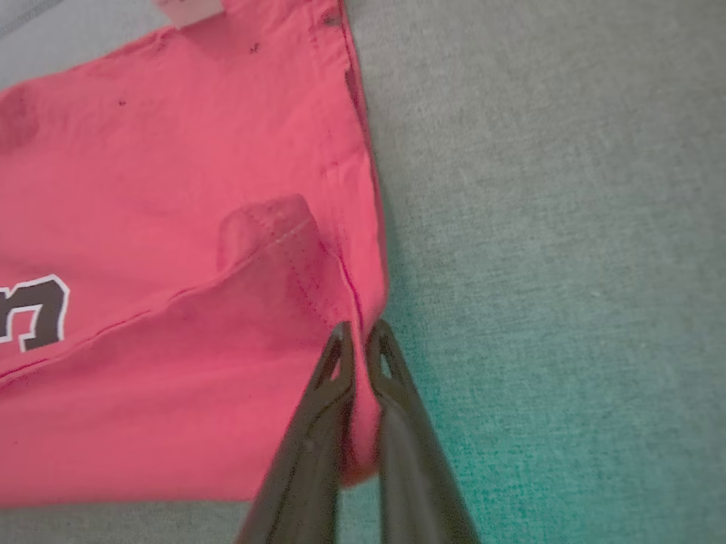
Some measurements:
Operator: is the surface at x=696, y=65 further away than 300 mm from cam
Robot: No
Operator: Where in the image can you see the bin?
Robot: Not visible
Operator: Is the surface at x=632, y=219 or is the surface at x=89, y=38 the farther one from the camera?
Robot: The surface at x=89, y=38
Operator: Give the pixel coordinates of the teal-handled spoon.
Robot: Not in this picture
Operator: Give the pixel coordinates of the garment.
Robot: x=137, y=190
